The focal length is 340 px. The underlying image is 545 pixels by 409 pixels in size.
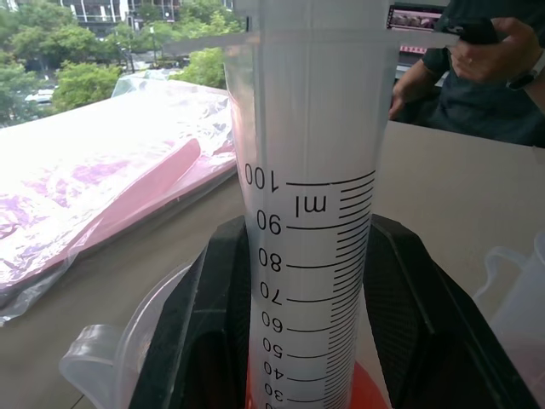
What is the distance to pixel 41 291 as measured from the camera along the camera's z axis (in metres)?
0.215

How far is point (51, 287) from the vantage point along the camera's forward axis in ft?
0.722

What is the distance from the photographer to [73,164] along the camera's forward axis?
0.325 meters

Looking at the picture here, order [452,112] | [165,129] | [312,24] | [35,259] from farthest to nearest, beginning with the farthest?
[452,112]
[165,129]
[35,259]
[312,24]

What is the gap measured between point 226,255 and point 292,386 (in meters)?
0.045

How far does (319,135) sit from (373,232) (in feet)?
0.107

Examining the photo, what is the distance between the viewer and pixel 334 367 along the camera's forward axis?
0.091 meters

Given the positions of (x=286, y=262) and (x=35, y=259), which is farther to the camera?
(x=35, y=259)

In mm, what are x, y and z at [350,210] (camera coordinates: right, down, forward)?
(17, 1, 71)

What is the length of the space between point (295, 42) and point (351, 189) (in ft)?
0.098

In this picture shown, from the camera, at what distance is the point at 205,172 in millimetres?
342

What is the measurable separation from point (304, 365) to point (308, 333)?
1.1 cm

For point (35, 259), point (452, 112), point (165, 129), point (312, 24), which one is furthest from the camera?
point (452, 112)

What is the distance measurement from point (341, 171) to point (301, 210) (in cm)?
1.1

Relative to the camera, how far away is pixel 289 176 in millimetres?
67

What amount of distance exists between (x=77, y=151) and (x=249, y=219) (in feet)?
1.099

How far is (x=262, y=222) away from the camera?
2.96 inches

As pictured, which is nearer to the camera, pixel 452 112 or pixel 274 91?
pixel 274 91

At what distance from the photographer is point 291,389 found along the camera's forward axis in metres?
0.092

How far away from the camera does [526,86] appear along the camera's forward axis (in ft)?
1.688

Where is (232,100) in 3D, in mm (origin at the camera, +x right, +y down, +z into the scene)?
(-8, -22, 70)

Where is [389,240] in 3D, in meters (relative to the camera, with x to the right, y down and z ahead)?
(0.027, 0.008, 0.076)

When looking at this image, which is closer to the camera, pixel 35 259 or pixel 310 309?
pixel 310 309
